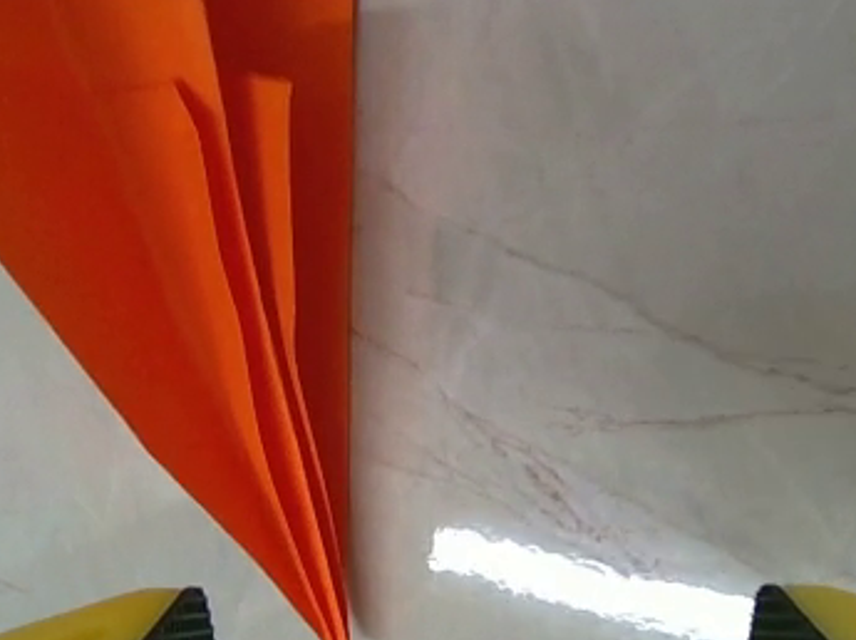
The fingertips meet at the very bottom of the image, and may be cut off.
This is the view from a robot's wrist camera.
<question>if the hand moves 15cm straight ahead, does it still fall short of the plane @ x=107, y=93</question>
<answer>no</answer>
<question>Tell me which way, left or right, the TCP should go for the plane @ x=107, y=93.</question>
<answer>left</answer>
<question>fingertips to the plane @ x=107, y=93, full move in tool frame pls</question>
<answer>5.7cm left / 3.1cm up / 7.8cm forward</answer>
